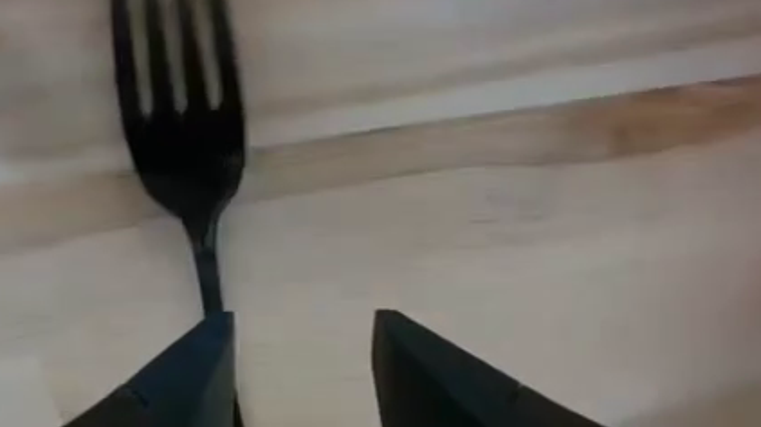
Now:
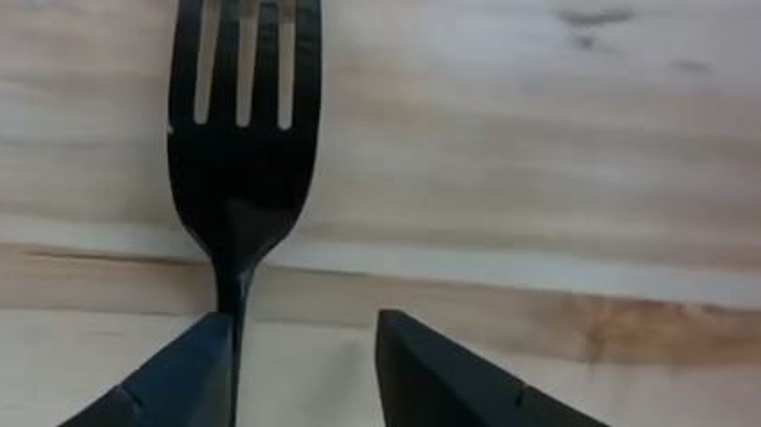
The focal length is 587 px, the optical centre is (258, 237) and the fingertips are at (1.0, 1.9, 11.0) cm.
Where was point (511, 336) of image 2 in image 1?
[540, 150]
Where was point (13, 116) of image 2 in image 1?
[75, 59]
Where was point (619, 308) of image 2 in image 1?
[638, 101]
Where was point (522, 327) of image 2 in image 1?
[549, 139]
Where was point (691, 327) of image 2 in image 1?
[702, 104]
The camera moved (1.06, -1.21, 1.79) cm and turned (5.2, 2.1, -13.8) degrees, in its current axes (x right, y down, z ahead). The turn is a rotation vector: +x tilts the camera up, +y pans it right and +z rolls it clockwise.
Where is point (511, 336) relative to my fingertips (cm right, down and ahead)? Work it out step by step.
Same point in image 1: (540, 150)
Lens distortion: small
Without the rotation = (540, 150) rotated by (-5.2, -2.1, 13.8) degrees = (519, 270)
Parallax in y = 270 - 336 = -66 px
Pixels from centre = 270 - 237 = 33 px
Depth = (focal length * move down - pixels from centre * move ahead) / parallax = (587 * (-1.21) - 33 * 1.79) / (-66) = (-710.27 - 59.07) / (-66) = -769.34 / (-66) = 11.7 cm
Right of the camera = (x - centre x) * depth / focal length = (511 - 258) * 11.7 / 587 = 5.0 cm
Down from the camera = (y - centre y) * depth / focal length = (336 - 237) * 11.7 / 587 = 2.0 cm
Offset = (right, down, depth) - fingertips = (5.0, 2.0, 11.7) - (1.0, 1.9, 11.0) = (4.0, 0.1, 0.7) cm
If I closed now, would that point be between the fingertips? maybe
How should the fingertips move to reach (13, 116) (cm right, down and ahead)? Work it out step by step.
Same point in image 1: (75, 59)
Lens distortion: small
Without the rotation = (75, 59) rotated by (-5.2, -2.1, 13.8) degrees = (97, 74)
Parallax in x = 97 - 13 = 84 px
Pixels from centre = 97 - 258 = -161 px
Depth = (focal length * move right - pixels from centre * move ahead) / parallax = (587 * 1.06 - (-161) * 1.79) / 84 = (622.22 - (-288.19)) / 84 = 910.41 / 84 = 10.8 cm
Right of the camera = (x - centre x) * depth / focal length = (13 - 258) * 10.8 / 587 = -4.5 cm
Down from the camera = (y - centre y) * depth / focal length = (116 - 237) * 10.8 / 587 = -2.2 cm
Offset = (right, down, depth) - fingertips = (-4.5, -2.2, 10.8) - (1.0, 1.9, 11.0) = (-5.5, -4.1, -0.2) cm
If I closed now, would that point be between the fingertips? no
